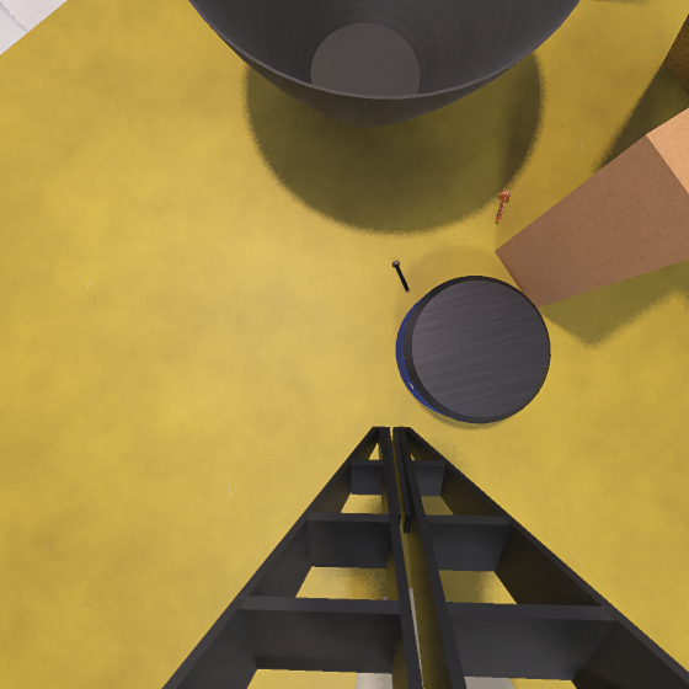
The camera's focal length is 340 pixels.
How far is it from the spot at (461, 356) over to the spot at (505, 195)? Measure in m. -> 0.120 m
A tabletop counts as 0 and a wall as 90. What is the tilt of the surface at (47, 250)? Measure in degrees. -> 0°
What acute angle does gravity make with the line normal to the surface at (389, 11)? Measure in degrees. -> 53°
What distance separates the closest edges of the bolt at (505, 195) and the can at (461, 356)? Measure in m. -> 0.050 m
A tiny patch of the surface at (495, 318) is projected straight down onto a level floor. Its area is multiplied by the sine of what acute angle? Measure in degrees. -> 90°
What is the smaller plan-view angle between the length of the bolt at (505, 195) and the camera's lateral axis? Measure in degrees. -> 73°
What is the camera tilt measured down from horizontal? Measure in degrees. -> 85°
